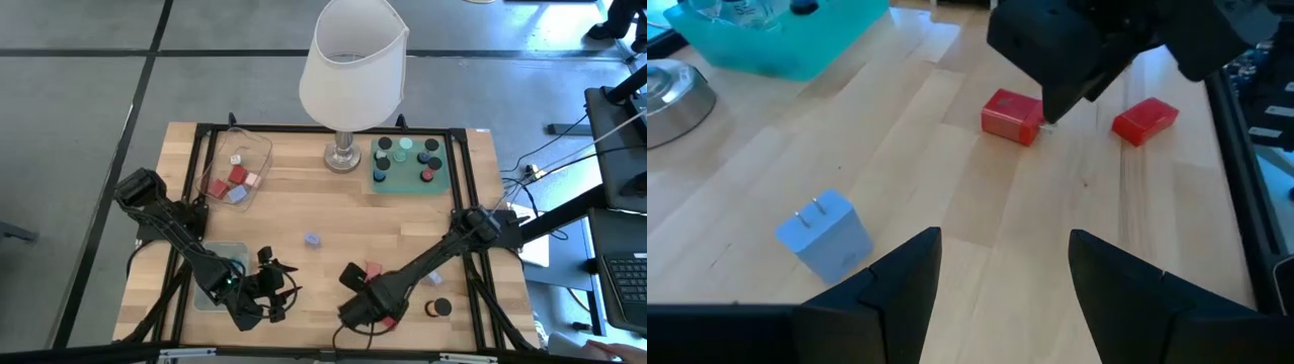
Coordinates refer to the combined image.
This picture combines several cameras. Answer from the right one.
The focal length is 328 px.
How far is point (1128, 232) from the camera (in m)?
0.27
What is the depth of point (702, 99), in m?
0.37
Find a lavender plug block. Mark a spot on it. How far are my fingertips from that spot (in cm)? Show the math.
Where the fingertips would meet: at (1004, 242), depth ≈ 11.0 cm
Lavender plug block: at (828, 234), depth ≈ 21.2 cm
Ahead = object depth − fingertip depth = 21.2 − 11.0 = 10.2 cm
Right of the fingertips ≈ -10.4 cm
Down from the fingertips ≈ 1.3 cm
Distance = √(ahead² + right² + down²) = √(10.2² + (-10.4)² + 1.3²) = 14.6 cm
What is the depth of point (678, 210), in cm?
29.0
